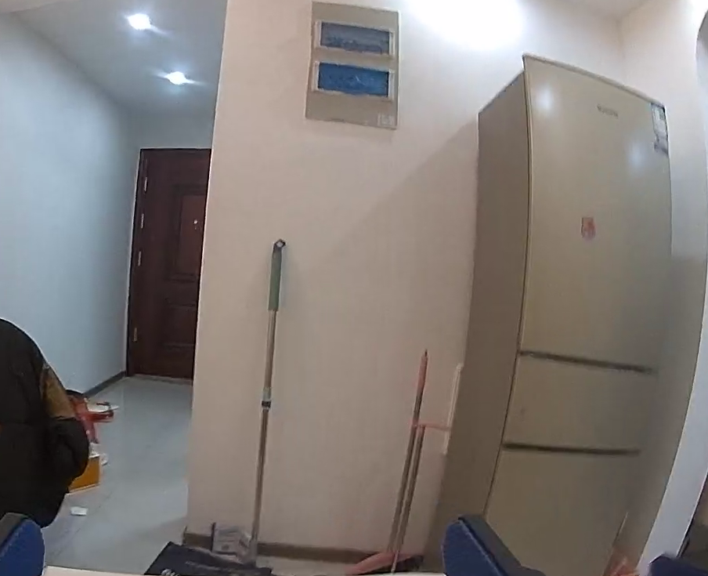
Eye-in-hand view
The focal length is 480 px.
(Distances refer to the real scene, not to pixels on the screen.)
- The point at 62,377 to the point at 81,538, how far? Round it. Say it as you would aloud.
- six feet
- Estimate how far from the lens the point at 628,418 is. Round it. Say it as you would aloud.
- four feet
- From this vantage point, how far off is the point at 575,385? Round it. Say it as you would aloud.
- four feet
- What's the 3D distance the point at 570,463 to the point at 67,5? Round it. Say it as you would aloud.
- ten feet
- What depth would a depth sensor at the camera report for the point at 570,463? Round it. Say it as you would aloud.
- four feet
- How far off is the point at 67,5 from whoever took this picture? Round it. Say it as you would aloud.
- six feet
